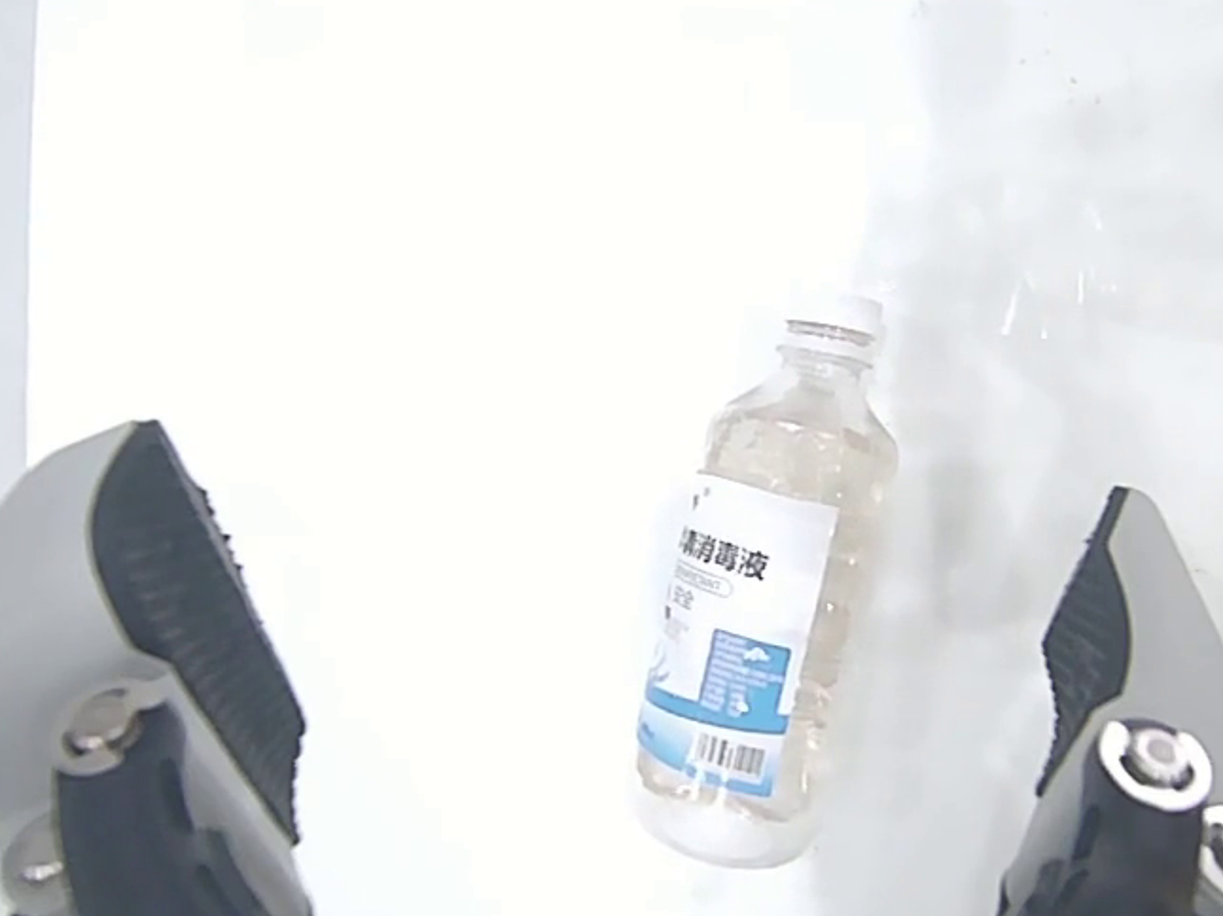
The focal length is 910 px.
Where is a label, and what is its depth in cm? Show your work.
Pixel: (737, 614)
Edges: (698, 785), (767, 492)
Span in pixels = √((767 − 698)² + (785 − 492)²) = 301 px
Real span ≈ 9.0 cm
Distance = focal length × real span / span in pixels = 910 × 9.0 / 301 = 27.2 cm
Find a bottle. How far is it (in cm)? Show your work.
Pixel: (788, 496)
Edges: (706, 860), (832, 297)
Span in pixels = √((832 − 706)² + (860 − 297)²) = 577 px
Real span ≈ 18.0 cm
Distance = focal length × real span / span in pixels = 910 × 18.0 / 577 = 28.4 cm
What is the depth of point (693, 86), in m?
0.336
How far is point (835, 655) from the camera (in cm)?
28.2
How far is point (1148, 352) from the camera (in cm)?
32.0
